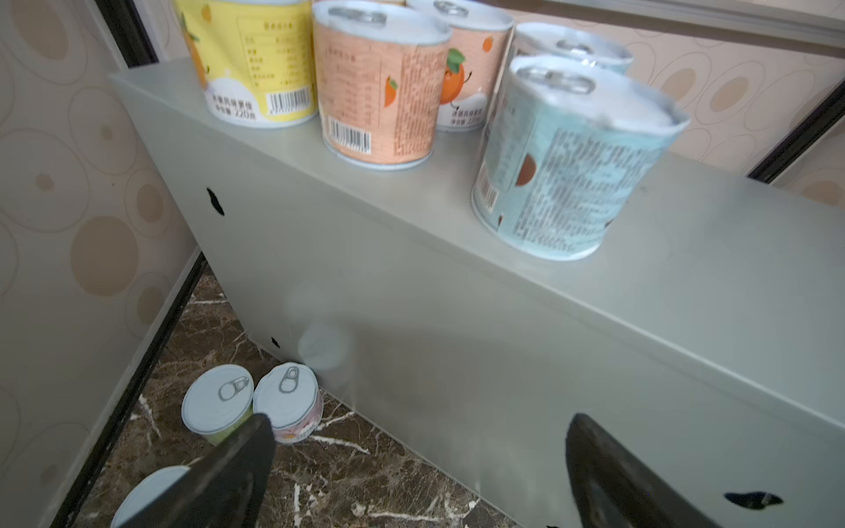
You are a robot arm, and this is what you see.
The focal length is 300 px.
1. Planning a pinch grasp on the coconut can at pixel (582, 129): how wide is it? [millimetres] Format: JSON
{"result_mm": 65}
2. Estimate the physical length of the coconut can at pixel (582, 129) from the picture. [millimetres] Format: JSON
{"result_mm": 92}
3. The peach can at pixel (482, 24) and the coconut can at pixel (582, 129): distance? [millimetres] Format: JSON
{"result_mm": 117}
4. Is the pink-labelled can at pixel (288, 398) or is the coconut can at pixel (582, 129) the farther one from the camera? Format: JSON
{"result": "pink-labelled can"}
